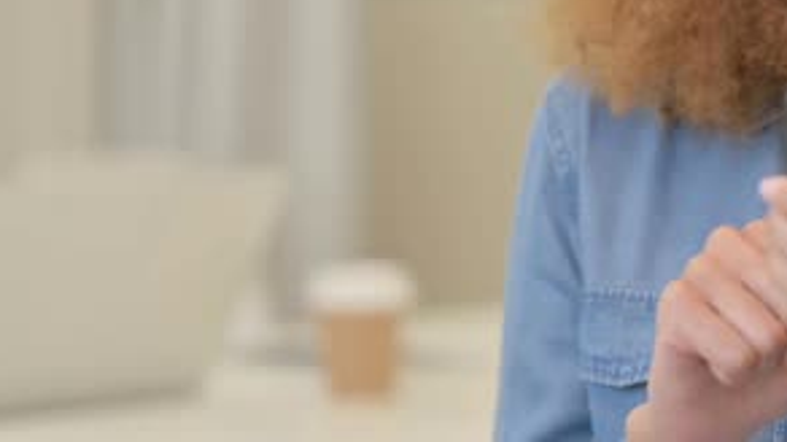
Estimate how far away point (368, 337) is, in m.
2.340
